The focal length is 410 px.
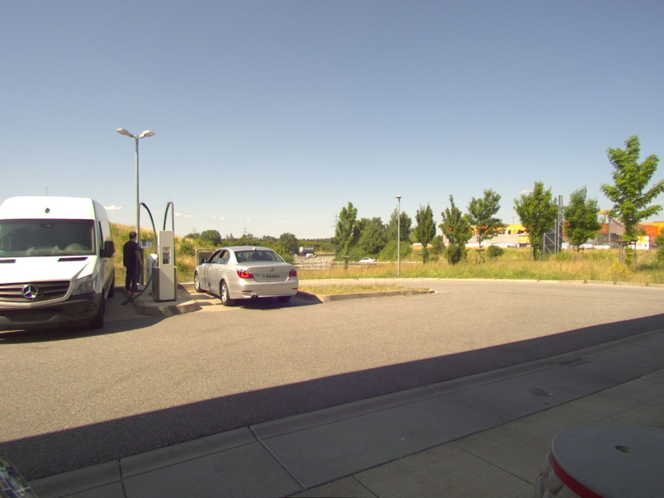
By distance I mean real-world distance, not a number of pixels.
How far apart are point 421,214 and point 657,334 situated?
100 ft

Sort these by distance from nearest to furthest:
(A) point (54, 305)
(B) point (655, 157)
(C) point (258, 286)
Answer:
(A) point (54, 305)
(C) point (258, 286)
(B) point (655, 157)

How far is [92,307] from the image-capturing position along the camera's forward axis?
707 cm

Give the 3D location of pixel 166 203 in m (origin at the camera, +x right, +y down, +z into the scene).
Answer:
(-4.53, -1.20, 11.14)

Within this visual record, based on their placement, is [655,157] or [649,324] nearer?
[649,324]

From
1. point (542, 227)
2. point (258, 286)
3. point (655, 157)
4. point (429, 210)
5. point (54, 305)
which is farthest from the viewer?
point (429, 210)

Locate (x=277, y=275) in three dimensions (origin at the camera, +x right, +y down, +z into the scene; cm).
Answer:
(-135, 63, 1005)

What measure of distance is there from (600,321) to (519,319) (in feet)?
4.44

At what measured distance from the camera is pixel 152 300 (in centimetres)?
971

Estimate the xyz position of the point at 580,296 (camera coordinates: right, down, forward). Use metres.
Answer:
(7.32, 1.36, 12.50)

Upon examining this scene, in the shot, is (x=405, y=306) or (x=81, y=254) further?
(x=405, y=306)

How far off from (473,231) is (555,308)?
79.6 feet

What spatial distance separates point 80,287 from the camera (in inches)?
273

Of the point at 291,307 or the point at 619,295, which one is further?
the point at 619,295

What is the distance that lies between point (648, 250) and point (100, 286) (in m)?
33.3

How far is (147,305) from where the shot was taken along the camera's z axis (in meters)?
8.95

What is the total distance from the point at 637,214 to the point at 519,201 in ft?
24.9

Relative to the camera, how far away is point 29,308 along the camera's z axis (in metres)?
6.58

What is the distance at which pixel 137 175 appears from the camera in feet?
46.5

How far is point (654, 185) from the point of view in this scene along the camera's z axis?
19.4 meters

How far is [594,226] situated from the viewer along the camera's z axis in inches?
1194

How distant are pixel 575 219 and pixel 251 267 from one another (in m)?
28.4

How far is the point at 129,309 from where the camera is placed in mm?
9369
